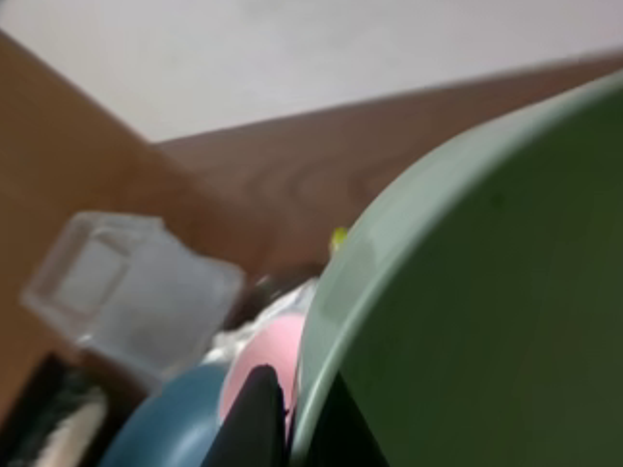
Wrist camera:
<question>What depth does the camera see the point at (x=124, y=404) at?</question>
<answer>25 in.</answer>
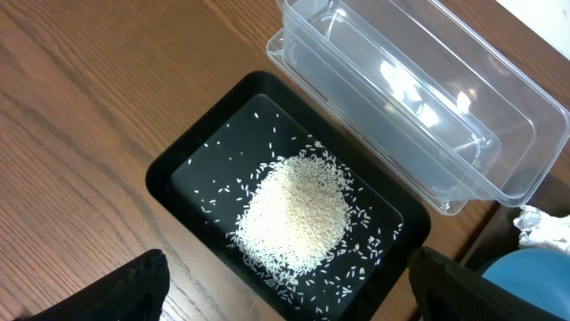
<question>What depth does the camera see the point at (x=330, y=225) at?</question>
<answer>13 in.</answer>
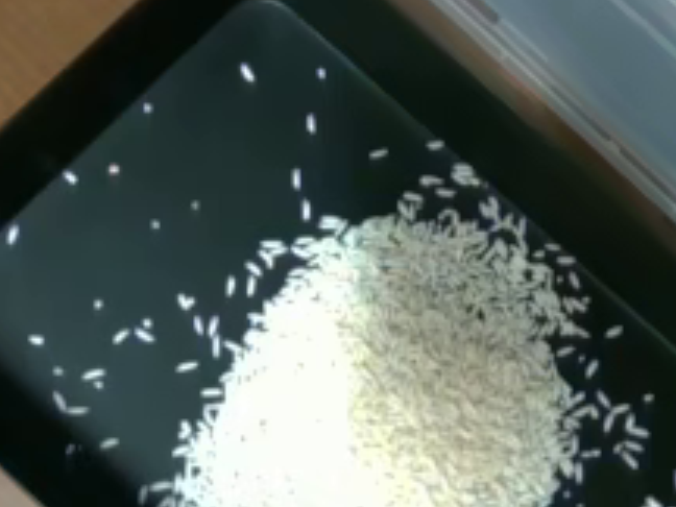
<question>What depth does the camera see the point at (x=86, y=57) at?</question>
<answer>13 in.</answer>
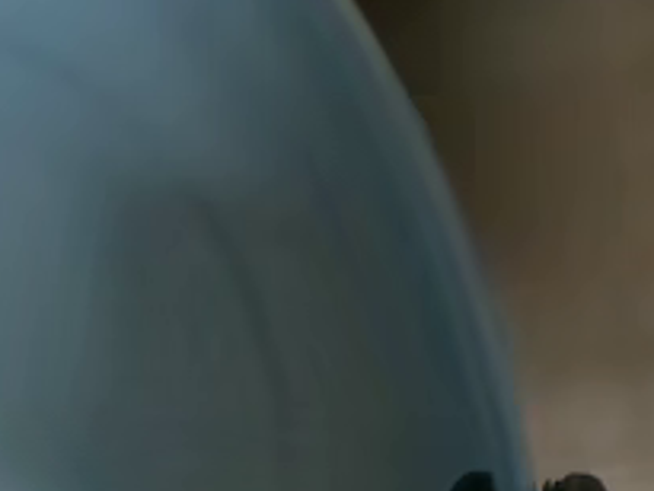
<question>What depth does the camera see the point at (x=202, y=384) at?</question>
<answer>5 in.</answer>
